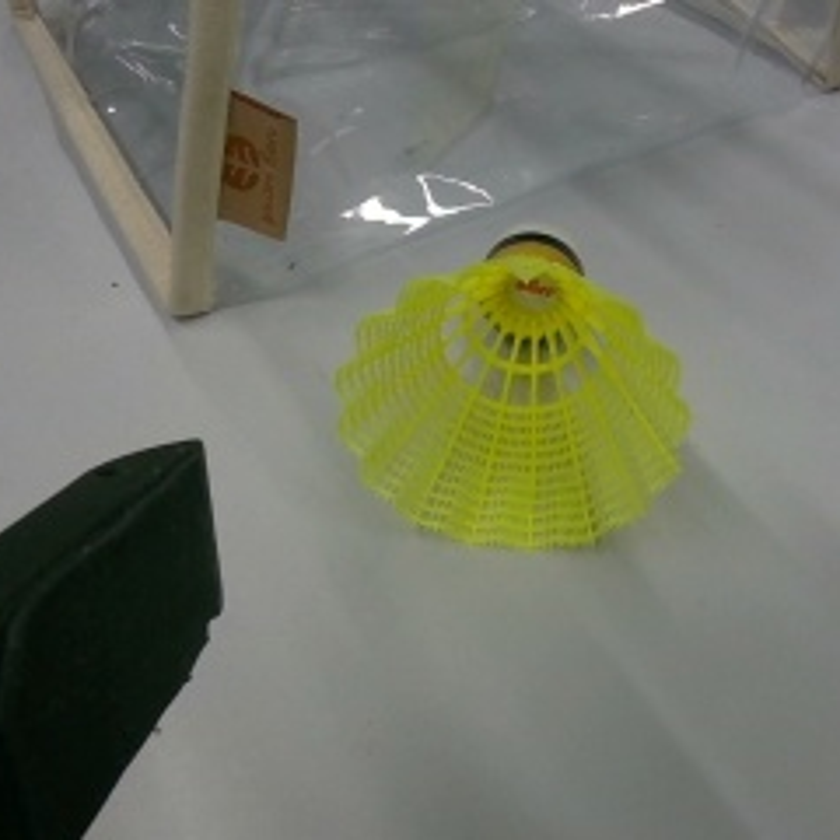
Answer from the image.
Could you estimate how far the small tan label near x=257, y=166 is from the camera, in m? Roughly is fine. 0.18 m
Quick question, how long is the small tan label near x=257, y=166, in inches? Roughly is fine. 1 in
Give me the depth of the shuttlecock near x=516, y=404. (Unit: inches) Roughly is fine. 7 in
